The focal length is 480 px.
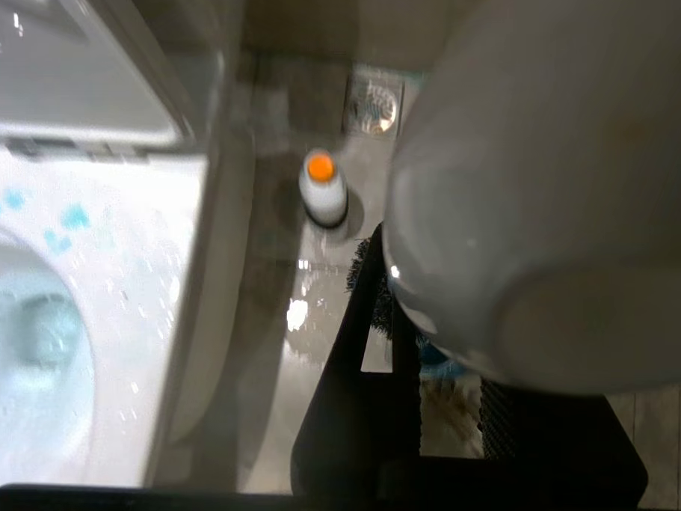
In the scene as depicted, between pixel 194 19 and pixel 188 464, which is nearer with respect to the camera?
pixel 194 19

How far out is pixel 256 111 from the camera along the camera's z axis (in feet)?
2.835

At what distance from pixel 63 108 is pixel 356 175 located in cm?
55.2

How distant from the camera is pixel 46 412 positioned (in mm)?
558

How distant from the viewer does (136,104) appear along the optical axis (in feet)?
1.069

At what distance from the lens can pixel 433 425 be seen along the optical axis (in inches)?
30.36

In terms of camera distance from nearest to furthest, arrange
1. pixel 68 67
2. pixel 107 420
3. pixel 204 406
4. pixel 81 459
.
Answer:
pixel 68 67 → pixel 107 420 → pixel 81 459 → pixel 204 406

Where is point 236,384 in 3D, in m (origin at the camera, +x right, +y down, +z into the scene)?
(-0.164, 0.206, 0.797)

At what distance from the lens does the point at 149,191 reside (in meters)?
0.407

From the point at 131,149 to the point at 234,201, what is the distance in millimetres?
369

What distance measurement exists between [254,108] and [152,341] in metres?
0.569

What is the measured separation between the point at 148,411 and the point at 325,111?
618 mm

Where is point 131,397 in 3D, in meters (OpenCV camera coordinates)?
(-0.162, 0.111, 0.395)

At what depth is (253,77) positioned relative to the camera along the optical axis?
2.867 ft

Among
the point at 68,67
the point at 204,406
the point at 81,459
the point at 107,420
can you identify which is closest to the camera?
the point at 68,67

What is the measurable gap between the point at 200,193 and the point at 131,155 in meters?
0.058

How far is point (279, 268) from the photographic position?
823 millimetres

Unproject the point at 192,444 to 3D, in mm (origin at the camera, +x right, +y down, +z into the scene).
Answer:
(-230, 296, 785)

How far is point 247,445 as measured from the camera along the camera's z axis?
2.569 ft

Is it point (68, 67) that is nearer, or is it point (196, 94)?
point (68, 67)

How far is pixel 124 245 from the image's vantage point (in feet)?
1.328

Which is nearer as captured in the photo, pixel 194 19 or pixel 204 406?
pixel 194 19

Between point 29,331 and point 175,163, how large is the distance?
1.067 ft
